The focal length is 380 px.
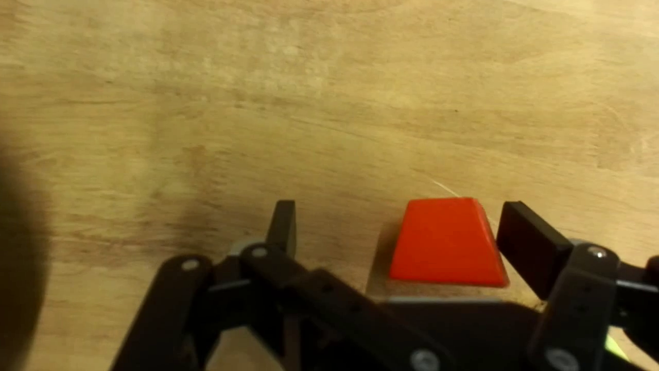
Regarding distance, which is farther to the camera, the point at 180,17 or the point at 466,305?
the point at 180,17

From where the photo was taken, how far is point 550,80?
19.1cm

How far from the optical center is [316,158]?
0.17 metres

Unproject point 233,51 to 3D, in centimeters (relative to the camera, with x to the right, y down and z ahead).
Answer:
(-4.2, -5.9, 16.4)

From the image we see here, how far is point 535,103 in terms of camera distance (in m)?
0.19

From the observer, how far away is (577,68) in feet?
0.64

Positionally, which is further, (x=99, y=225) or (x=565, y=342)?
(x=99, y=225)

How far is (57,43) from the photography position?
15.2 centimetres

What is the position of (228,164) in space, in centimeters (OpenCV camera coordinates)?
(-4.3, -1.0, 16.0)

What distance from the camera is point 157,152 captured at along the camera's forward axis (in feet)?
0.51

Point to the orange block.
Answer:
[448, 242]

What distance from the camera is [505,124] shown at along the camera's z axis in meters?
0.18

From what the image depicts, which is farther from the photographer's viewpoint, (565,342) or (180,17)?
(180,17)

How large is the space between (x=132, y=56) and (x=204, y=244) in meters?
0.08

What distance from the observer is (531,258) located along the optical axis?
5.39 inches

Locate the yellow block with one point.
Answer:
[615,348]

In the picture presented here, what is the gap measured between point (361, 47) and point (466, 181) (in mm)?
80

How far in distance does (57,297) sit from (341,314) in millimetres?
125

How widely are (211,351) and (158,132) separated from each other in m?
0.09
